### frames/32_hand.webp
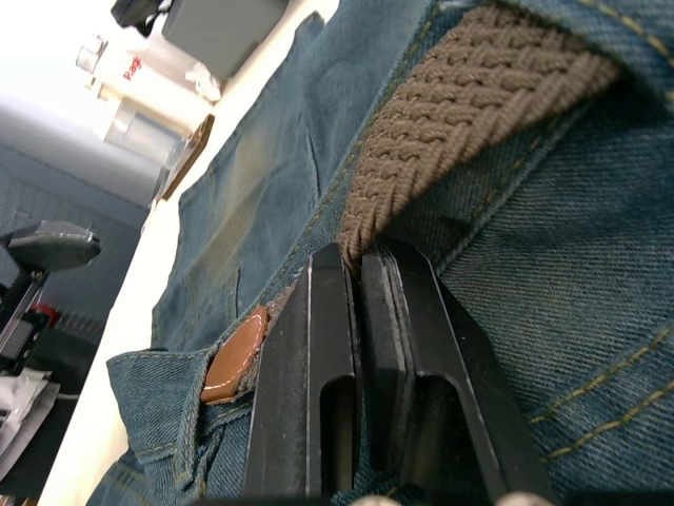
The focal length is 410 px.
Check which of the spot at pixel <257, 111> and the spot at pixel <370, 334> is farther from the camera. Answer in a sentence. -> The spot at pixel <257, 111> is deeper.
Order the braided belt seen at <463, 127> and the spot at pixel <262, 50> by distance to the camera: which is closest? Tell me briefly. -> The braided belt seen at <463, 127>.
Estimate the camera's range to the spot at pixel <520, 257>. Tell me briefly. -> Maybe 3.3 inches.
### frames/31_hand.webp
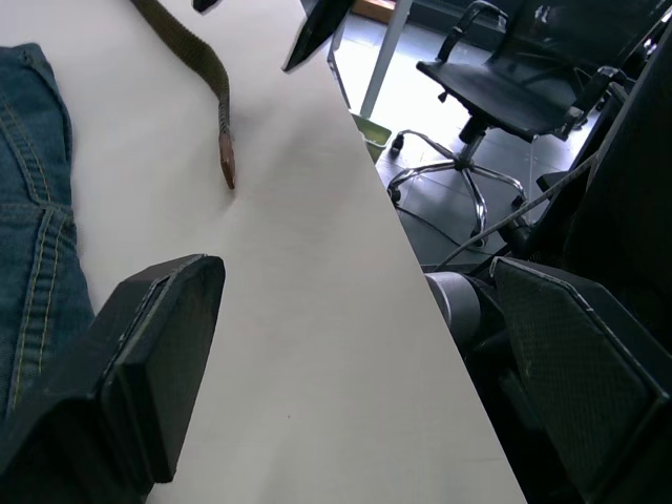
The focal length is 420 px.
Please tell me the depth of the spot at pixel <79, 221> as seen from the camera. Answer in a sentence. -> It's roughly 8.3 inches from the lens.
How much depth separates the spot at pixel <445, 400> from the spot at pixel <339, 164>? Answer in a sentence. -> That's about 4.4 inches.
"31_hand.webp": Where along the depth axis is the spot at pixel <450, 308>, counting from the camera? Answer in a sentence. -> It's about 13.7 inches away.
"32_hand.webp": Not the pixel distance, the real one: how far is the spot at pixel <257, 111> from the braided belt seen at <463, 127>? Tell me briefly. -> roughly 15.0 inches
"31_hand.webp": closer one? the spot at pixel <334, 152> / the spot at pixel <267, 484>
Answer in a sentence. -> The spot at pixel <267, 484> is closer.
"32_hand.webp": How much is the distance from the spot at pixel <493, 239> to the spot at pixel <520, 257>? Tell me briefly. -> Estimated: 0.3 inches.
